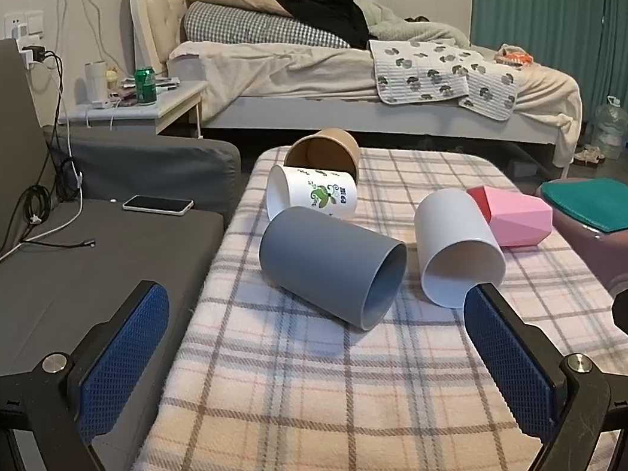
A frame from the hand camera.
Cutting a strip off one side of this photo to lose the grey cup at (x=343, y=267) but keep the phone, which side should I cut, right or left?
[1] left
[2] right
[2] right
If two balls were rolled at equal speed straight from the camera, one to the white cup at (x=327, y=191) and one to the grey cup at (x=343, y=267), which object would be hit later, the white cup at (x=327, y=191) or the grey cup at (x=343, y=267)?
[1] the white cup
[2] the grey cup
[1] the white cup
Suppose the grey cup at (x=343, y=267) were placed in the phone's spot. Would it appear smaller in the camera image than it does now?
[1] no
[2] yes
[2] yes
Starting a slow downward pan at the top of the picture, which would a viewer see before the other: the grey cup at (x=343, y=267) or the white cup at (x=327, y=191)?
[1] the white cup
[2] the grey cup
[1] the white cup
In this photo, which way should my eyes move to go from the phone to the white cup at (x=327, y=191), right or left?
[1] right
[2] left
[1] right
